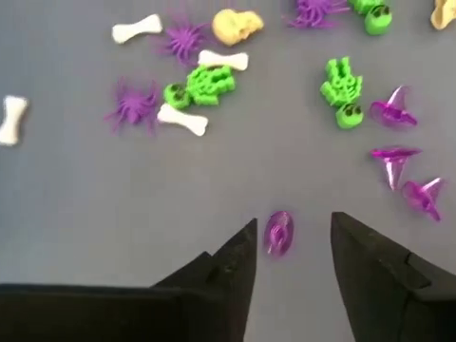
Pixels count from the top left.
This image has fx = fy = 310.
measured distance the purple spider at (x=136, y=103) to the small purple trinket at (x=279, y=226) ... 9.5 cm
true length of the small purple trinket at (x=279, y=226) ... 2.2 cm
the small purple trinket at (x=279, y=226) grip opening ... 1.4 cm
